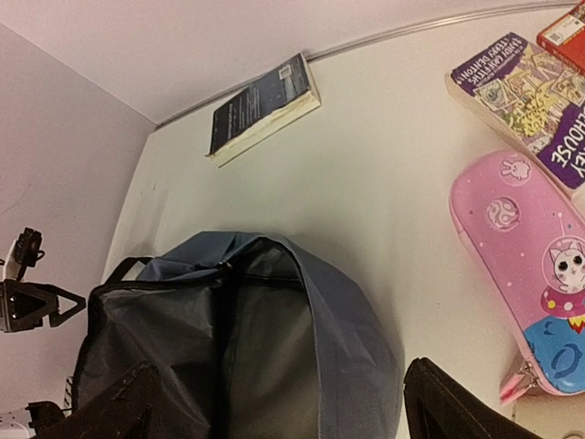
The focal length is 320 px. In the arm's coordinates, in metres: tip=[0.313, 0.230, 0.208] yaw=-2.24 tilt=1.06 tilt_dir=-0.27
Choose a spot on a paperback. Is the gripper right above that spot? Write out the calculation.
Paperback: at (521, 91)
Going straight down, the gripper lands at: (419, 362)
Error right in the image: about 0.174 m
Error up in the image: about 0.237 m
Image right, in the arm's axes = (cos(yaw), sin(yaw)) = (cos(-2.24), sin(-2.24)) = (-0.620, -0.784)
Image up, in the arm's axes = (-sin(yaw), cos(yaw)) = (0.784, -0.620)
Move = error right * image right + error up * image up = 0.174 * (-0.620, -0.784) + 0.237 * (0.784, -0.620) = (0.078, -0.283) m
Goal = tip + move = (0.313, 0.230) + (0.078, -0.283) = (0.391, -0.053) m
Length of the move = sqrt(0.078^2 + (-0.283)^2) = 0.294 m
Lined up (within 0.02 m)? 0.294 >= 0.02, so no
